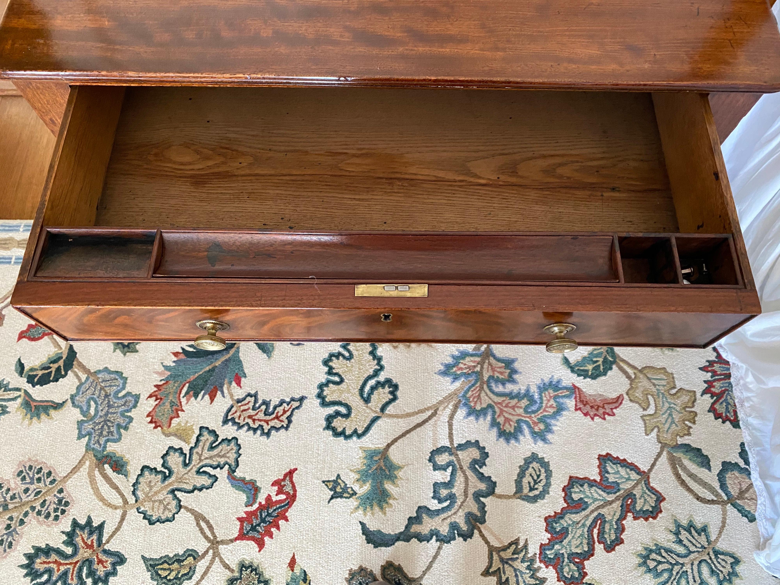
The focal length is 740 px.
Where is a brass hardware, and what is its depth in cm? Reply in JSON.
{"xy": [391, 290], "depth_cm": 78.0}
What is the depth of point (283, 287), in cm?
78.1
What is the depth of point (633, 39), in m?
0.80
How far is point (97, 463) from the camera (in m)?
0.97
